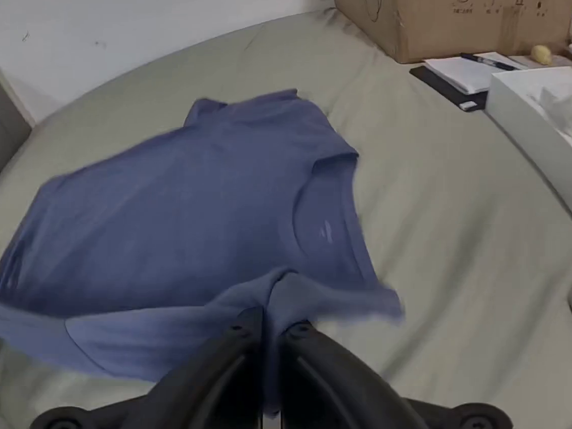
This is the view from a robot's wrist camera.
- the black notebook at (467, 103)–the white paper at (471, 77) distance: 0.077 meters
